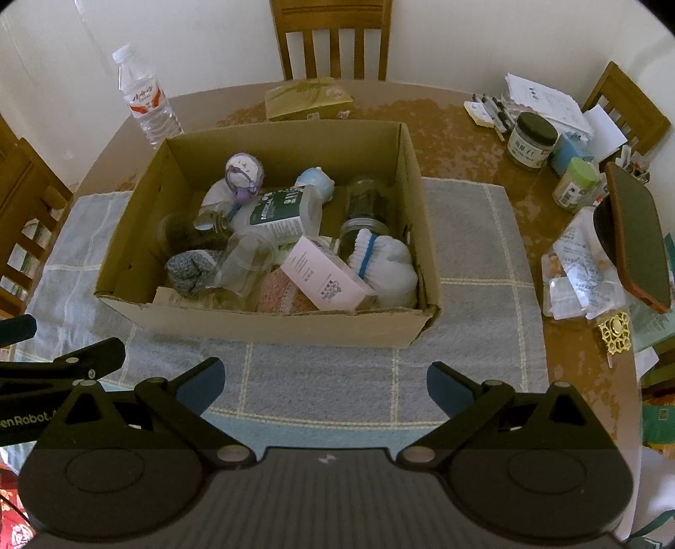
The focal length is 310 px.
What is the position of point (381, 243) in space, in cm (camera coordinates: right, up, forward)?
(4.4, 4.0, 26.8)

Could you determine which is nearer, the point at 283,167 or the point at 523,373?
the point at 523,373

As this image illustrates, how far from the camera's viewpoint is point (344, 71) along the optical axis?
0.858m

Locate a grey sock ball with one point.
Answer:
(189, 270)

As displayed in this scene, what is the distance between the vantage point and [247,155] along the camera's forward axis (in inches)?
12.64

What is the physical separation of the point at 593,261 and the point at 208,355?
432 millimetres

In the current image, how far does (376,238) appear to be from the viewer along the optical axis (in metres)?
0.270

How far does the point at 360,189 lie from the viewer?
0.324 m

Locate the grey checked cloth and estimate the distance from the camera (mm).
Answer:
(476, 270), 326 mm

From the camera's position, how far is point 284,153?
332mm

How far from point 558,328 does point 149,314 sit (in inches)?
16.69

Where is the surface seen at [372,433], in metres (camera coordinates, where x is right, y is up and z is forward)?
(0.038, -0.131, 0.262)

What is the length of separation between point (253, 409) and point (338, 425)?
0.267 ft

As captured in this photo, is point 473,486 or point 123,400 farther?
point 123,400

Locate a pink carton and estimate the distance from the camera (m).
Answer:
(327,279), 0.251 m

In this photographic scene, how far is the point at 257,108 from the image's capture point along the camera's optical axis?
0.481 meters

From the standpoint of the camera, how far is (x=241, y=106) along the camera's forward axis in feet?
1.607

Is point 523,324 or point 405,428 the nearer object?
point 405,428

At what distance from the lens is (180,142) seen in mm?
309

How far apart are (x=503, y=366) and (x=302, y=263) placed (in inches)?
8.85

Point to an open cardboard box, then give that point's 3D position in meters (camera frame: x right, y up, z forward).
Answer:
[270, 325], at (-0.045, -0.028, 0.231)
